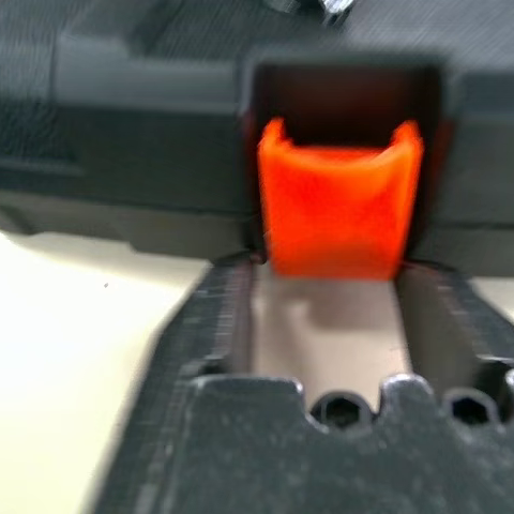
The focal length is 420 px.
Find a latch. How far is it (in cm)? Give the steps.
Position in the image: (339, 203)
Endpoints: (261, 199), (413, 200)
Size in pixels = sqrt((413 - 261)^2 + (200 - 199)^2) = 152 px
True size: about 2.9 cm
Distance from the camera = focal length * true size / size in pixels = 420 * 2.9 / 152 = 8.0 cm
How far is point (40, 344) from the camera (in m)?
0.114
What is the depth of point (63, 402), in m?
0.105
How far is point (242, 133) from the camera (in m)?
0.075
